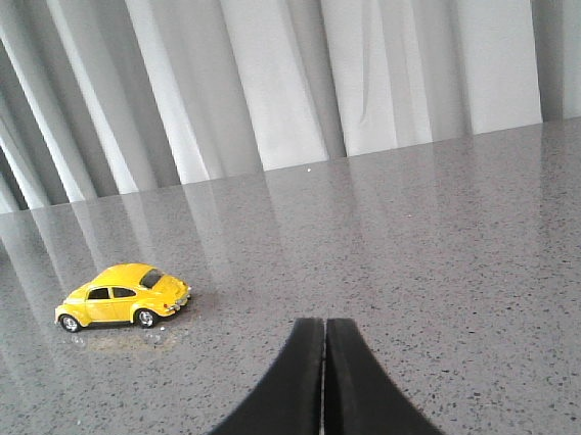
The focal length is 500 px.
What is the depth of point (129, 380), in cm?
32.9
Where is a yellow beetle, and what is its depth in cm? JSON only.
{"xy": [135, 293], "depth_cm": 38.6}
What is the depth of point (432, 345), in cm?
30.0
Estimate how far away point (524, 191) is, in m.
0.50
